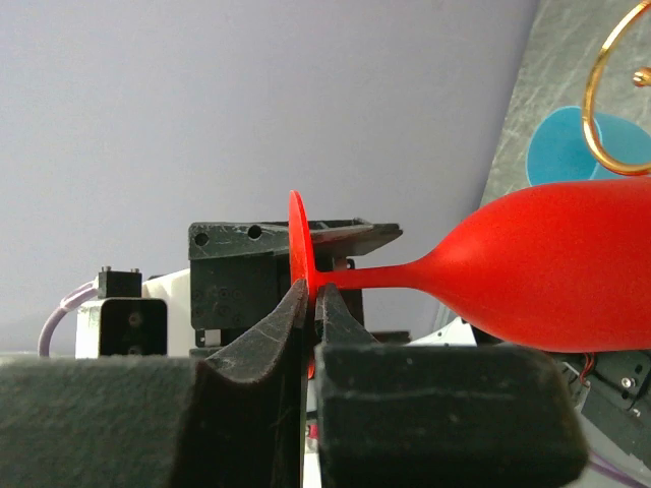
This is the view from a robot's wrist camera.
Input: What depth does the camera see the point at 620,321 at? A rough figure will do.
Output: 0.15 meters or so.
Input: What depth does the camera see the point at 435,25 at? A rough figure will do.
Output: 0.60 meters or so.
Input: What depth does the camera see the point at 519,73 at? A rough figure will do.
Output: 0.64 meters or so.
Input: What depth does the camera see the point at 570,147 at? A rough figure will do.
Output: 0.37 meters or so.
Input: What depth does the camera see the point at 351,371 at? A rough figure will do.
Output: 0.03 meters or so.
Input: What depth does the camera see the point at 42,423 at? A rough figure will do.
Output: 0.03 meters or so.
